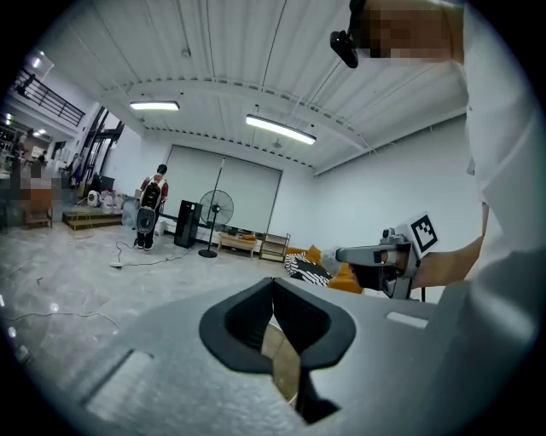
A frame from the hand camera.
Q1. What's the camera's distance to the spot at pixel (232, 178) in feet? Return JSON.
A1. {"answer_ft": 12.0}

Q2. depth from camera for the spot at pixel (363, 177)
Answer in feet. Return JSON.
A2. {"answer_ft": 7.0}

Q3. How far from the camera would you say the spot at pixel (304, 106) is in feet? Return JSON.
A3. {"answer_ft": 5.3}

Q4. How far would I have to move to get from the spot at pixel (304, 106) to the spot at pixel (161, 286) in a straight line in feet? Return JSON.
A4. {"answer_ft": 10.6}

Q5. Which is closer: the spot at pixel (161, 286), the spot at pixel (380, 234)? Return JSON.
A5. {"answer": "spot at pixel (161, 286)"}

